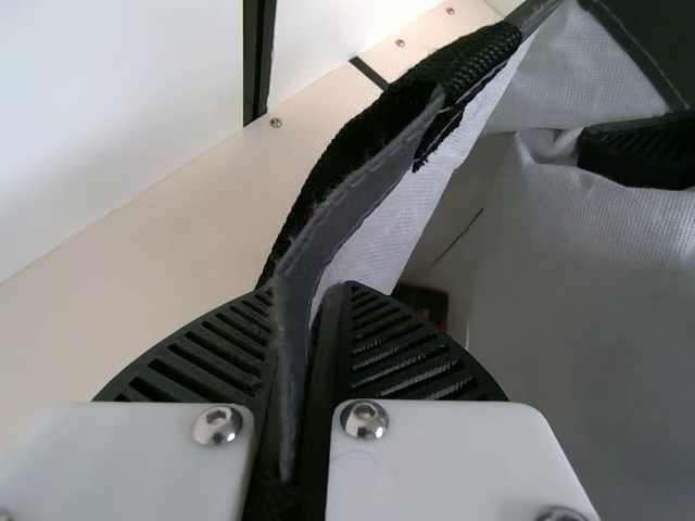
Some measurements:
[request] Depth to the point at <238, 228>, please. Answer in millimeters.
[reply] 447 mm
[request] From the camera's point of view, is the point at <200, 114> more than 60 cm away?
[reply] no
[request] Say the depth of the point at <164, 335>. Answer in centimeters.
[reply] 39 cm
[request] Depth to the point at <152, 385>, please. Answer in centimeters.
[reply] 8 cm
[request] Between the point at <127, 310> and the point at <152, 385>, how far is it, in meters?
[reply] 0.35 m
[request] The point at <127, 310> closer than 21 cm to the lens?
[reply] no
